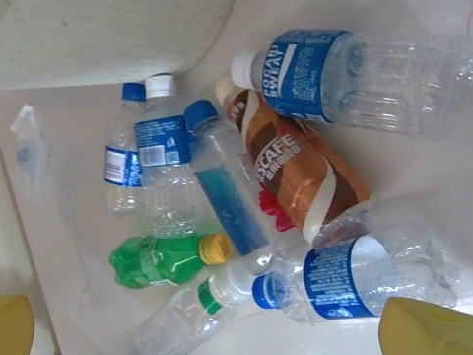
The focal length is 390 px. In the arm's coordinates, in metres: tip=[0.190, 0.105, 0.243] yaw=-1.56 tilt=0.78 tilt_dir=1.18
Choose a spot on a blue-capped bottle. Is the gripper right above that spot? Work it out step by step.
Blue-capped bottle: pixel (348, 279)
Going straight down, the gripper lands at: (436, 177)
Offset right in the picture ≈ -0.034 m
Offset up in the picture ≈ -0.066 m
Picture right, in the arm's axes = (cos(yaw), sin(yaw)) = (cos(-1.56), sin(-1.56)) = (0.011, -1.000)
Picture up, in the arm's axes = (-sin(yaw), cos(yaw)) = (1.000, 0.011)
Move = offset right · picture right + offset up · picture up = -0.034 · (0.011, -1.000) + (-0.066) · (1.000, 0.011) = (-0.066, 0.033) m
New position = tip + move = (0.190, 0.105) + (-0.066, 0.033) = (0.124, 0.138) m
Length of the move = √((-0.066)² + 0.033²) = 0.074 m
Lined up (within 0.02 m)? 0.074 ≥ 0.02, so no
